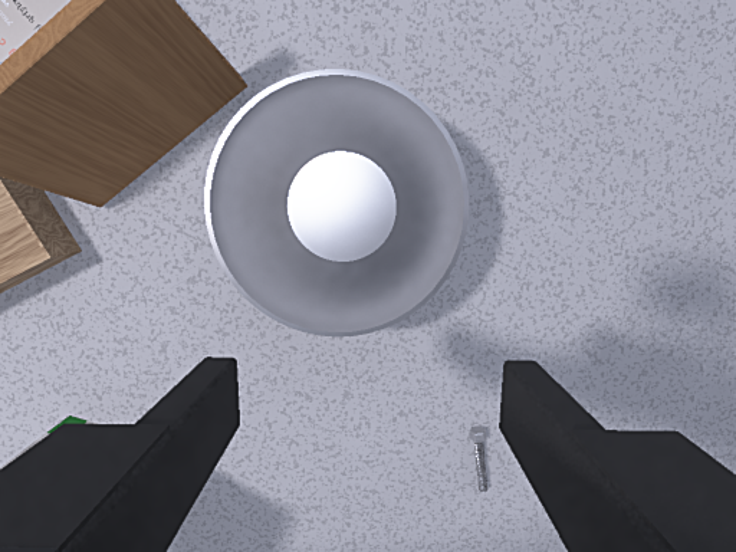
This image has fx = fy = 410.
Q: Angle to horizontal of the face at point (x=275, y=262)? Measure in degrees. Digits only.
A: 52
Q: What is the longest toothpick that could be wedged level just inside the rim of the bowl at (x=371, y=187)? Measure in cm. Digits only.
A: 11.9
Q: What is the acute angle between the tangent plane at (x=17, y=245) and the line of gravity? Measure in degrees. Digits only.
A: 90
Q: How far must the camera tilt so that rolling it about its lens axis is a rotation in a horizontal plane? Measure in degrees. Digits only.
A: 11
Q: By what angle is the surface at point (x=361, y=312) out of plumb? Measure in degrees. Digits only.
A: 23
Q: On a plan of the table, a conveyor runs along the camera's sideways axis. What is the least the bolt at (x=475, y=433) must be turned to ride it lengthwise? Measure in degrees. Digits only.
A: 82
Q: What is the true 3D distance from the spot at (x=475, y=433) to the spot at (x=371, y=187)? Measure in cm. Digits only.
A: 16.6
